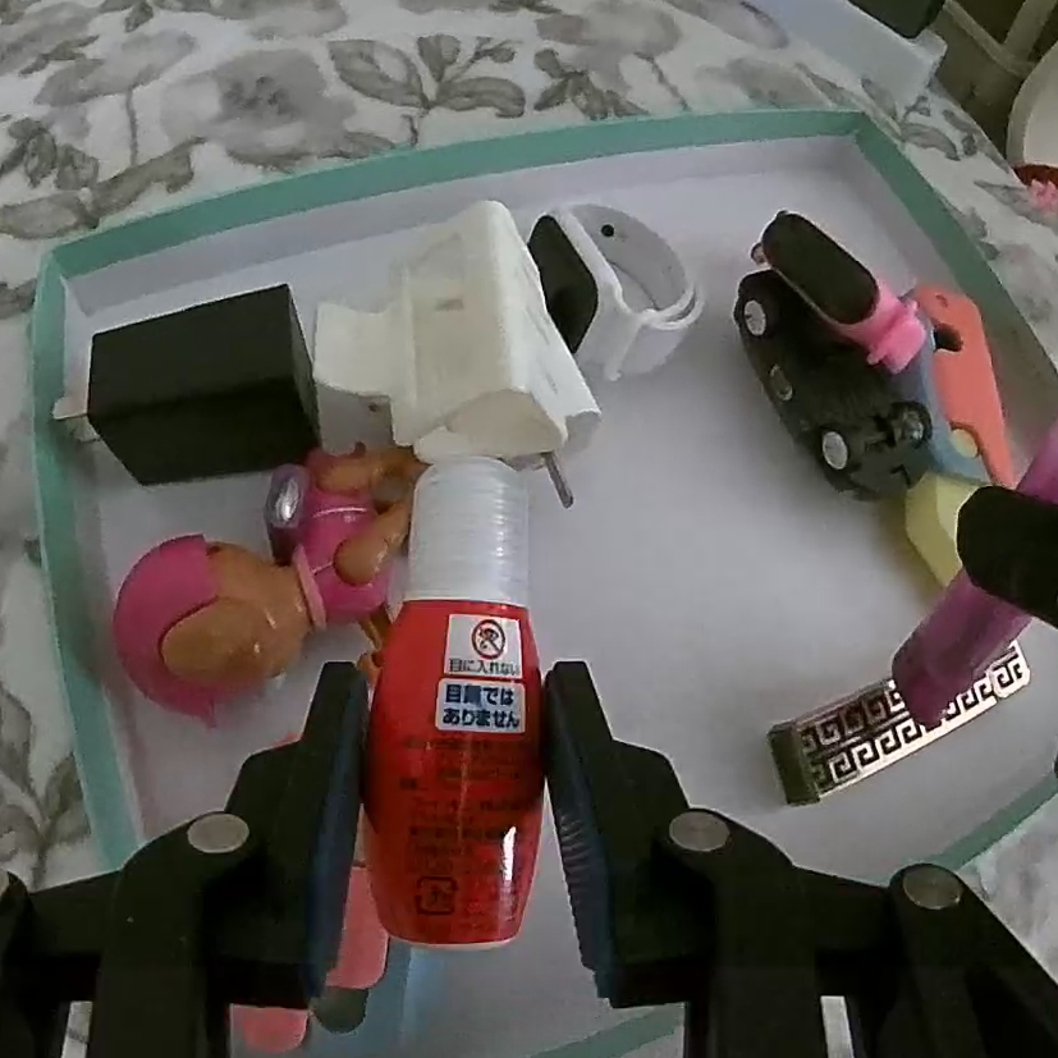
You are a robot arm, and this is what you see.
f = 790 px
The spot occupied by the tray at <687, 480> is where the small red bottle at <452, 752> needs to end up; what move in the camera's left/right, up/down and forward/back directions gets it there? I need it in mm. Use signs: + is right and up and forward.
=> (+64, +39, +100)
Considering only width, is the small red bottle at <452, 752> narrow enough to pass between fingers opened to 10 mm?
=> No
